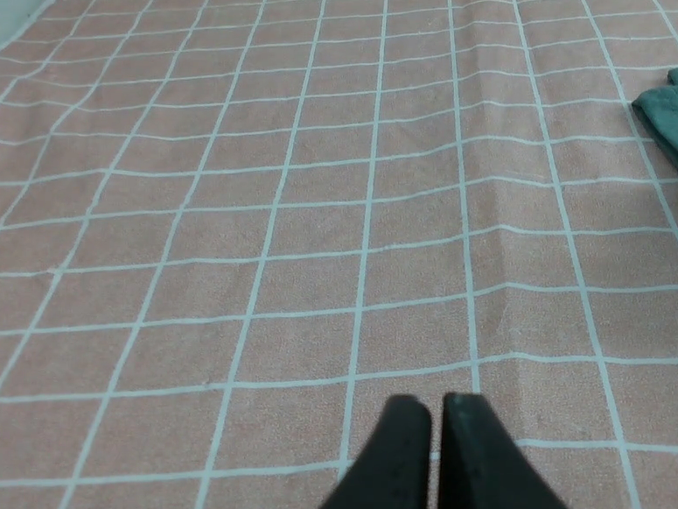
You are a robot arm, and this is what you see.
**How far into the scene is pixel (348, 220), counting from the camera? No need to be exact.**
It's roughly 38 cm from the lens.

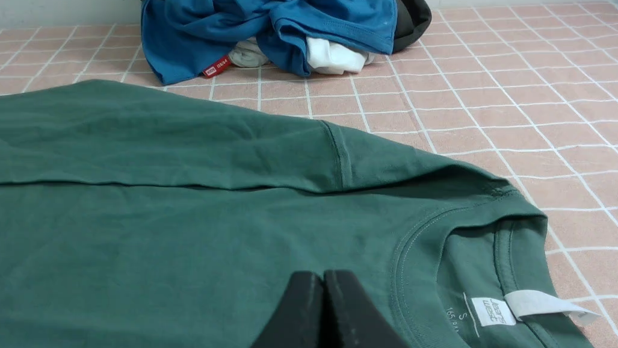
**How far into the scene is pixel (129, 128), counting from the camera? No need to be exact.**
It's roughly 46 cm from the lens.

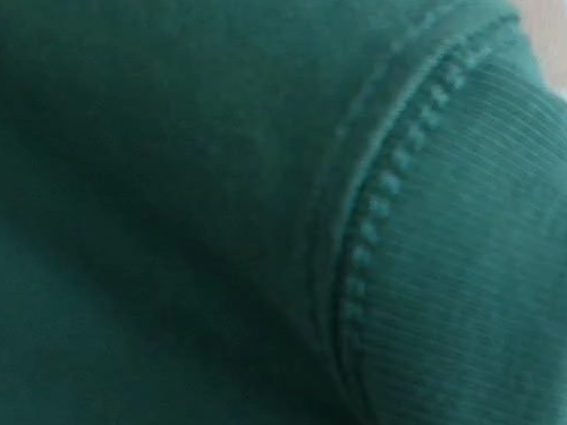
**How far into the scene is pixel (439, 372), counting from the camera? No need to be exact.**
It's roughly 8 cm from the lens.

